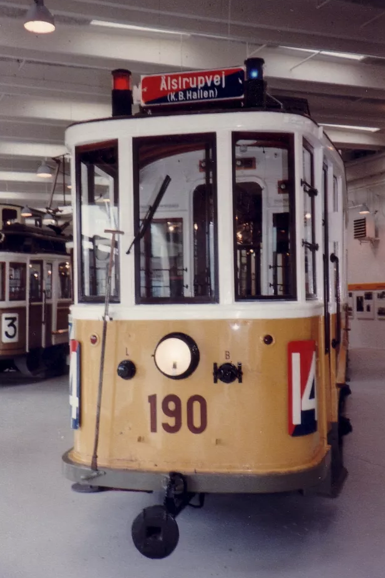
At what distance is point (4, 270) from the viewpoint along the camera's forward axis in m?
9.39

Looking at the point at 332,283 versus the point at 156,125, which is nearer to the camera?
the point at 156,125

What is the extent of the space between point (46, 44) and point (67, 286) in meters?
4.99

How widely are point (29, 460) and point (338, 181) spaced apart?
145 inches

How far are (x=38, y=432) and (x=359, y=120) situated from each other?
849 centimetres

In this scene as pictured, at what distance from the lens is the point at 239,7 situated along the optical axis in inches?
272

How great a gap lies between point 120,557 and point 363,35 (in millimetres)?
6705

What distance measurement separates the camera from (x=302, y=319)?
10.6ft

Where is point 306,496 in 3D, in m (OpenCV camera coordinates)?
(0.83, 1.51, 4.30)

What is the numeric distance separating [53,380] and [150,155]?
7622 mm

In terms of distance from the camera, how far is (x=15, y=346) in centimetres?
958

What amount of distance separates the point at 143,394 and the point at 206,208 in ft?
3.61

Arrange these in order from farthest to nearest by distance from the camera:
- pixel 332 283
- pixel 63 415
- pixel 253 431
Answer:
pixel 63 415 → pixel 332 283 → pixel 253 431

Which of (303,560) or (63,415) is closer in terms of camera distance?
(303,560)

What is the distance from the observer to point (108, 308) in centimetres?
332

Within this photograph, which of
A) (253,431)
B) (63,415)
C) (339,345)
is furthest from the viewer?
(63,415)

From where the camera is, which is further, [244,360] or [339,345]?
[339,345]

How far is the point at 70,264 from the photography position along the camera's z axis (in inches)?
448

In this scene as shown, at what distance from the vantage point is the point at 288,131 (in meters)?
3.25

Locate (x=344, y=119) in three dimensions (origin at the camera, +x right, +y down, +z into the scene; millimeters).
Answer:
(2927, -3257, 11309)

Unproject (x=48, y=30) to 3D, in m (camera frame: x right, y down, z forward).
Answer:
(-1.43, -2.56, 5.83)

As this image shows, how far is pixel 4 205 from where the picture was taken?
36.7 feet

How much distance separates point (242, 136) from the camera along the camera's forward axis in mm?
3226
